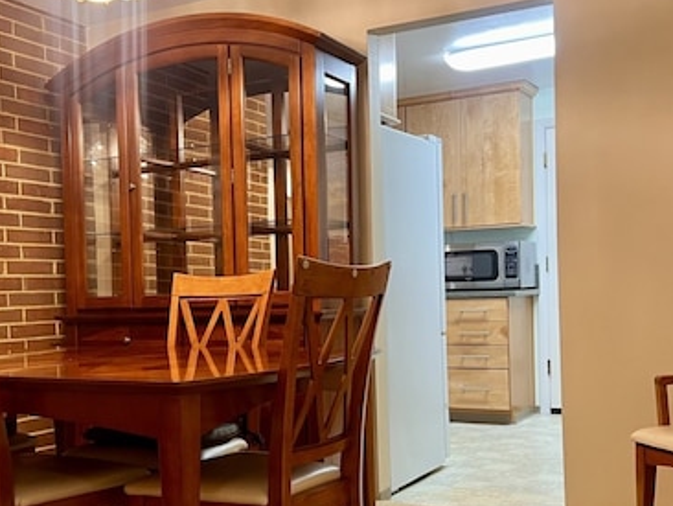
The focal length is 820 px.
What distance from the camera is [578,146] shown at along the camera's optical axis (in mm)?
3017

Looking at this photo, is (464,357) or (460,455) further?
(464,357)

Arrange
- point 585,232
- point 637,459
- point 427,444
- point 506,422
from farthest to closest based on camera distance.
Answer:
point 506,422 > point 427,444 > point 585,232 > point 637,459

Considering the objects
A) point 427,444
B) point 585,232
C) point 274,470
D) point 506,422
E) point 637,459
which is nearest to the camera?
point 274,470

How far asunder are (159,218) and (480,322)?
2.74 m

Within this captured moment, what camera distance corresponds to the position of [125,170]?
133 inches

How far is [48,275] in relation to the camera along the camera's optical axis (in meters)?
3.68

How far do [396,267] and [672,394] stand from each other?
1241mm

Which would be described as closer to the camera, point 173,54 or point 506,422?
point 173,54

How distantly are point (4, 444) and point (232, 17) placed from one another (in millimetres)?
1913

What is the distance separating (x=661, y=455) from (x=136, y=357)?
5.10 feet

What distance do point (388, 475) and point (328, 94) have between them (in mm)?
1573

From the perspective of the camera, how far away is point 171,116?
3326 mm

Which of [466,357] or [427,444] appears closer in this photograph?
[427,444]

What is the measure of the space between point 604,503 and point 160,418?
1931 mm

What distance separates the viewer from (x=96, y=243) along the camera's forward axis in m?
3.53

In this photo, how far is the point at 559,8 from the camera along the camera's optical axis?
3.05 meters

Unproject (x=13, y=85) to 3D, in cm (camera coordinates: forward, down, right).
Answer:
(358, -72, -140)

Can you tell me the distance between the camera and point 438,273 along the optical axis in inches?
158

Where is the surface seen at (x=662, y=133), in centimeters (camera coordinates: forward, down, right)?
(289, -40, 111)

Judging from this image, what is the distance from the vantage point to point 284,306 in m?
3.04

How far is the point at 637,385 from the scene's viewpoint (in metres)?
2.91

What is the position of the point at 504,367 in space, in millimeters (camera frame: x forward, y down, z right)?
(5322, 740, 1083)
